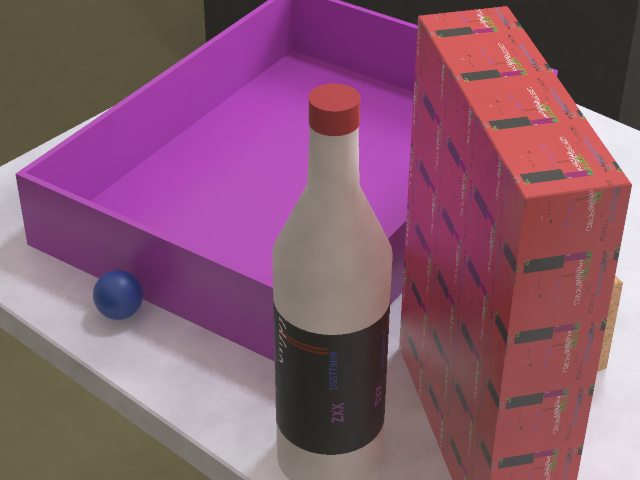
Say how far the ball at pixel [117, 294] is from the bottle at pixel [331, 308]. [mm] About 277 millimeters, straight-line.
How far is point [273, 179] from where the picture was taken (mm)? Its depth is about 1210 millimeters.
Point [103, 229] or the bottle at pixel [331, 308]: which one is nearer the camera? It's the bottle at pixel [331, 308].
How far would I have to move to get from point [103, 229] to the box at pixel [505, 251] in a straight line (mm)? Roughly 422 millimeters in a straight line.
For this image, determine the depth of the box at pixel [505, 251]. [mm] About 745 millimeters.
